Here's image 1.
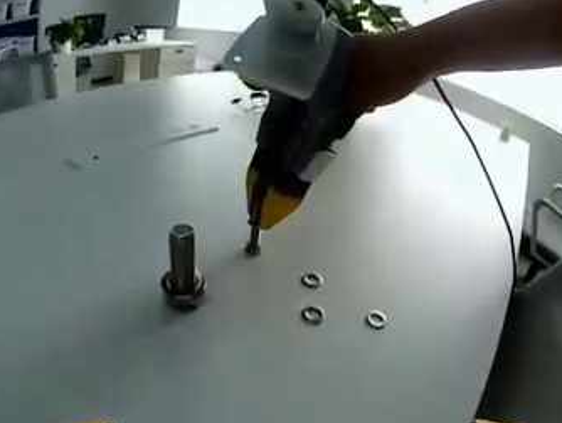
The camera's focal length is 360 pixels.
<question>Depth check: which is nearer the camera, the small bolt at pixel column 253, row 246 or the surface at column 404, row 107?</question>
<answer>small bolt at pixel column 253, row 246</answer>
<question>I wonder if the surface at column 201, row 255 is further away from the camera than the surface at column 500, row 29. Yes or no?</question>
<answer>Yes</answer>
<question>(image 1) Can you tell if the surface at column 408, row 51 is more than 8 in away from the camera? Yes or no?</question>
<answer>Yes</answer>
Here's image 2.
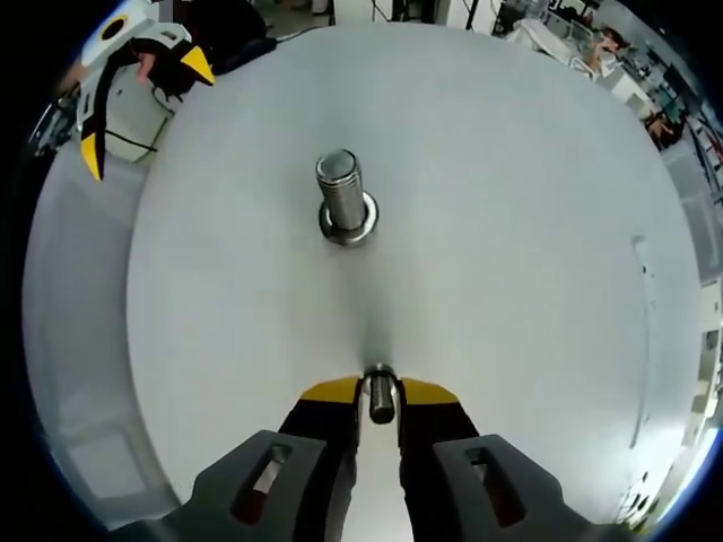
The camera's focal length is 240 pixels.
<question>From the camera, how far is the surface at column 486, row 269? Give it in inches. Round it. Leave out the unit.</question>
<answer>6</answer>
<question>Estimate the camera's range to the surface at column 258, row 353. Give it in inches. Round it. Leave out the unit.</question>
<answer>6</answer>
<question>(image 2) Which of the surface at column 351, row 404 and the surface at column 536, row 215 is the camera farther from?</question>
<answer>surface at column 536, row 215</answer>
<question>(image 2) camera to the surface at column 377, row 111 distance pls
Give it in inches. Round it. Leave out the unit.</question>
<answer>7</answer>
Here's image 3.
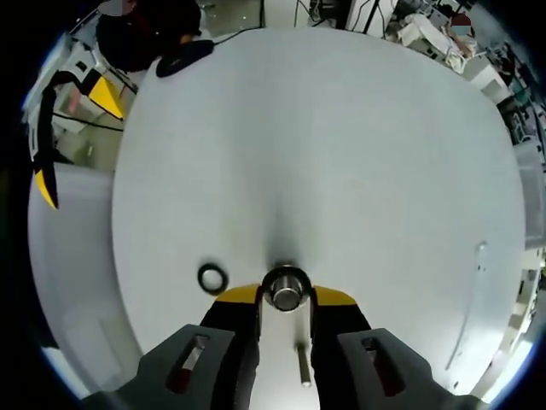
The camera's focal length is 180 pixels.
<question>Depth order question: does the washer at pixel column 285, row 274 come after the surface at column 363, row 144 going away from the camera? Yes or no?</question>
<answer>No</answer>
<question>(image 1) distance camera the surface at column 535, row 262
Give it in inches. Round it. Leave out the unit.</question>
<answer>46</answer>
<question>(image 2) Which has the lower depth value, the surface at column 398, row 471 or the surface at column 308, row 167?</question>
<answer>surface at column 398, row 471</answer>
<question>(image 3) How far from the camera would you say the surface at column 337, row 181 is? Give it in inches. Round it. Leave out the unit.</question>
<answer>7</answer>
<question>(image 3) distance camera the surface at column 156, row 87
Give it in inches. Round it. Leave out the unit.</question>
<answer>8</answer>
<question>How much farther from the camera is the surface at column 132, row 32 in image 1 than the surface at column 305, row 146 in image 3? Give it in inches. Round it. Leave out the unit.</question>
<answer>102</answer>
